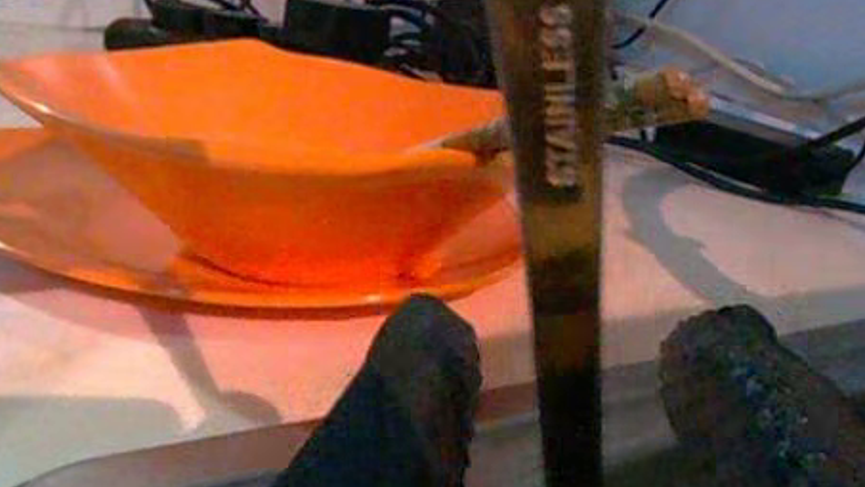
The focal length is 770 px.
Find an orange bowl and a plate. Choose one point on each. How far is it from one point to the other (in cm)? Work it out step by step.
Orange bowl: at (254, 117), depth ≈ 33.5 cm
Plate: at (12, 188), depth ≈ 27.9 cm
Gap across the image ≈ 7.8 cm
Depth gap = 33.5 − 27.9 = 5.6 cm
Straight-line distance = √(gap across the image² + depth gap²) = √(7.8² + 5.6²) = 9.6 cm
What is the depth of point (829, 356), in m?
0.30
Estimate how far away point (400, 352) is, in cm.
9.1
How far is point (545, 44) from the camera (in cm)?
6.1
